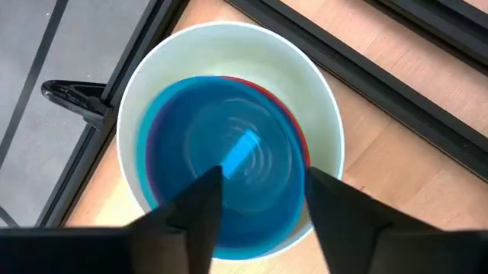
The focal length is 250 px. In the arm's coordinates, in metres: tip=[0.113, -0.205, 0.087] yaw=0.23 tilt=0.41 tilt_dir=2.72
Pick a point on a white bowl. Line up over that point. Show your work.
White bowl: at (228, 52)
Going straight down, the gripper lands at: (290, 151)
Error right in the picture: about -0.054 m
Error up in the picture: about 0.075 m
Picture right, in the arm's axes = (cos(yaw), sin(yaw)) = (cos(0.23), sin(0.23)) = (0.974, 0.228)
Picture up, in the arm's axes = (-sin(yaw), cos(yaw)) = (-0.228, 0.974)
Move = error right * picture right + error up * picture up = -0.054 * (0.974, 0.228) + 0.075 * (-0.228, 0.974) = (-0.070, 0.061) m
Goal = tip + move = (0.113, -0.205) + (-0.070, 0.061) = (0.043, -0.144) m
Length of the move = sqrt((-0.070)^2 + 0.061^2) = 0.093 m
Lined up to begin with (within 0.02 m)? 0.093 >= 0.02, so no
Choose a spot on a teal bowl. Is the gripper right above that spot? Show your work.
Teal bowl: at (252, 194)
Going straight down, the gripper lands at: (290, 151)
Error right in the picture: about -0.030 m
Error up in the picture: about -0.035 m
Picture right, in the arm's axes = (cos(yaw), sin(yaw)) = (cos(0.23), sin(0.23)) = (0.974, 0.228)
Picture up, in the arm's axes = (-sin(yaw), cos(yaw)) = (-0.228, 0.974)
Move = error right * picture right + error up * picture up = -0.030 * (0.974, 0.228) + (-0.035) * (-0.228, 0.974) = (-0.021, -0.041) m
Goal = tip + move = (0.113, -0.205) + (-0.021, -0.041) = (0.092, -0.246) m
Length of the move = sqrt((-0.021)^2 + (-0.041)^2) = 0.046 m
Lined up (within 0.02 m)? 0.046 >= 0.02, so no
